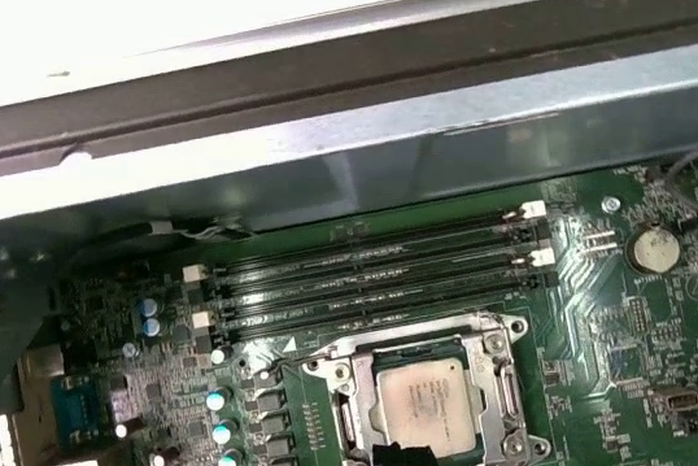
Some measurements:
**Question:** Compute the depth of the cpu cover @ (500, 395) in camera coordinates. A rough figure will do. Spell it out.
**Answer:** Two hundred twenty-five millimetres

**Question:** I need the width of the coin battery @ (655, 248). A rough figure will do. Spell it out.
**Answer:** Twenty-three millimetres

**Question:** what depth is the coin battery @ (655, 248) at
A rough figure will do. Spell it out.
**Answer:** Two hundred twenty-five millimetres

